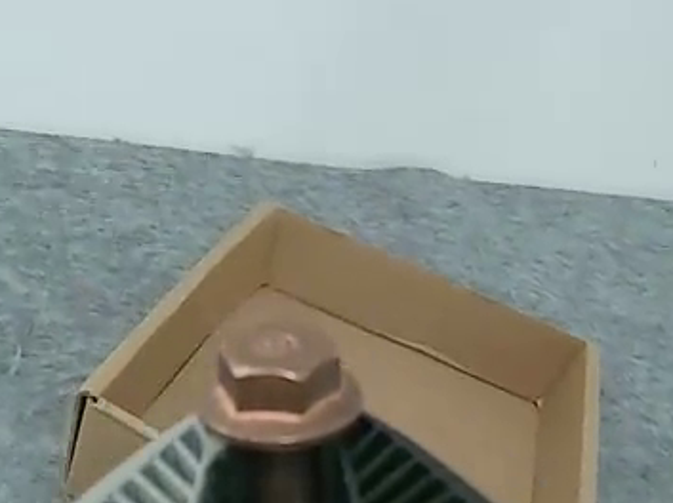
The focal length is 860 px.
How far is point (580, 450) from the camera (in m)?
0.30
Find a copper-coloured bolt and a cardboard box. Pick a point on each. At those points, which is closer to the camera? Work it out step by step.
Copper-coloured bolt: at (283, 395), depth ≈ 10.7 cm
Cardboard box: at (494, 389), depth ≈ 38.4 cm
Compare the depths: 10.7 < 38.4
Closer to the camera: copper-coloured bolt
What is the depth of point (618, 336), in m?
0.46
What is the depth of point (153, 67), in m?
0.45
